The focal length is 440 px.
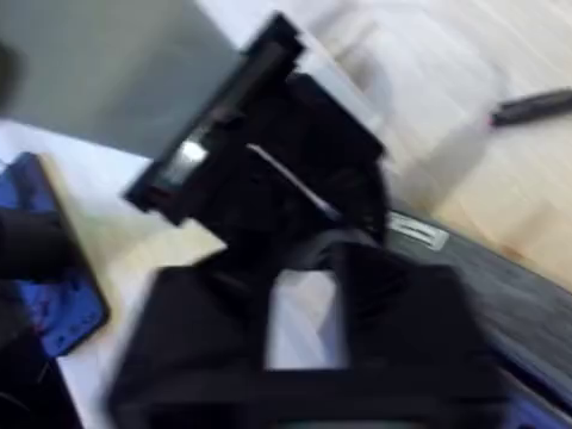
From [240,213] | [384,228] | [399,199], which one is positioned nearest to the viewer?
[240,213]

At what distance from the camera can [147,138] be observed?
6.51 inches

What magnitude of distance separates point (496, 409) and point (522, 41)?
0.291 metres

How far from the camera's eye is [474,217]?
0.969ft

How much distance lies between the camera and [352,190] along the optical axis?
0.691ft

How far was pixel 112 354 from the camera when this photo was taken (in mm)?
387

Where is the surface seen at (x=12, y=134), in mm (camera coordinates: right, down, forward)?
(-293, -87, 477)

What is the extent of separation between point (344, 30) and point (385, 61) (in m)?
0.046

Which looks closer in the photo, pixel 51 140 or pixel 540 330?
pixel 540 330

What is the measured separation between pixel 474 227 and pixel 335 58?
173 mm

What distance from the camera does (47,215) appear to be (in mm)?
420

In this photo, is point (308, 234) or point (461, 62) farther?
point (461, 62)

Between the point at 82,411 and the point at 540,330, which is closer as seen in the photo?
the point at 540,330

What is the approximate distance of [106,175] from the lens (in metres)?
0.421

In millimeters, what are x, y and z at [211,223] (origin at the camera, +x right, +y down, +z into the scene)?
(-34, 4, 204)

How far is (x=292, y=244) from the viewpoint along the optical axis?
0.216 metres

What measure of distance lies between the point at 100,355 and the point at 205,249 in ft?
0.446

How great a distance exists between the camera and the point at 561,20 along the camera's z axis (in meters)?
0.295

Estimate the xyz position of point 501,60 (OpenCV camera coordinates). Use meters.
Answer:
(0.155, -0.111, 0.306)

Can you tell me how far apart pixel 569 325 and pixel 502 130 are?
0.472 ft

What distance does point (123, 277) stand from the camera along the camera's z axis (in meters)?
0.396

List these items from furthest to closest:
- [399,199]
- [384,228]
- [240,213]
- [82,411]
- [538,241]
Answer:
1. [82,411]
2. [399,199]
3. [538,241]
4. [384,228]
5. [240,213]

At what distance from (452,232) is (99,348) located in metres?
0.314
